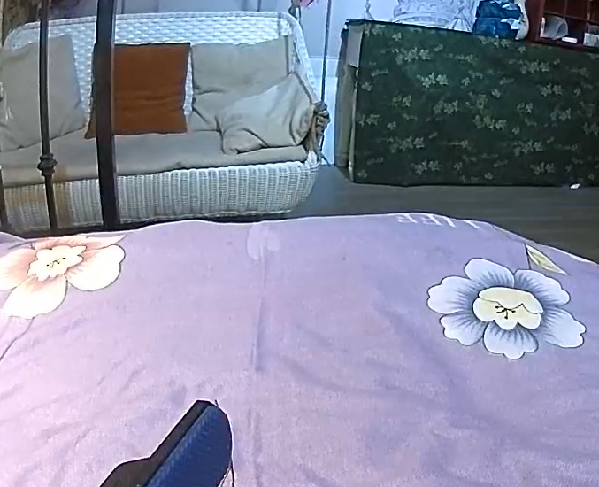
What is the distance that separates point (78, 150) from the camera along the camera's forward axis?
1.620 meters

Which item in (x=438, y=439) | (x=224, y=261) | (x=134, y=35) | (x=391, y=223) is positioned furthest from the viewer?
(x=134, y=35)

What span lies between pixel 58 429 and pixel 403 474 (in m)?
0.228

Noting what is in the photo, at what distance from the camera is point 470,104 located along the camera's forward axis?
2.348m

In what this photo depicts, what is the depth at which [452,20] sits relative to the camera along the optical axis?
8.572 feet

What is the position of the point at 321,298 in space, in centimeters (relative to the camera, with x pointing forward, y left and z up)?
(48.5, -1.9, -4.9)

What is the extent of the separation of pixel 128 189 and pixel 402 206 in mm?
1180

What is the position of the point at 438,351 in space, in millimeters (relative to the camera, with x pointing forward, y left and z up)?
(416, -109, -87)

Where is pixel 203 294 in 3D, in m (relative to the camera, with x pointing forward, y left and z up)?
(0.485, 0.088, -0.045)

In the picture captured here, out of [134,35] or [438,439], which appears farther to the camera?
[134,35]

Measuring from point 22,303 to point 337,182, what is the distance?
210.2 centimetres

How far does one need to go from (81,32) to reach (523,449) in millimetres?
1963

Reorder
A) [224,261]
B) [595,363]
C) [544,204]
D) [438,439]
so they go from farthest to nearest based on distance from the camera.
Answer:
1. [544,204]
2. [224,261]
3. [595,363]
4. [438,439]

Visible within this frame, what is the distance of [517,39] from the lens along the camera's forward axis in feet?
7.499

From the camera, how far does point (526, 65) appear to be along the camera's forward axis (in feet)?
7.558

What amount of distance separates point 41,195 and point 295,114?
78.1 centimetres

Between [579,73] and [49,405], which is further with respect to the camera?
[579,73]

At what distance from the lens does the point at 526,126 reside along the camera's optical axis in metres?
2.397

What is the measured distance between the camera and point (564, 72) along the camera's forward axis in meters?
2.327

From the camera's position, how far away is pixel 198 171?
144.9cm

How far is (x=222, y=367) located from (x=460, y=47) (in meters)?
2.230

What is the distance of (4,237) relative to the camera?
62.0 centimetres

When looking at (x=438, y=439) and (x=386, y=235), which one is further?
(x=386, y=235)
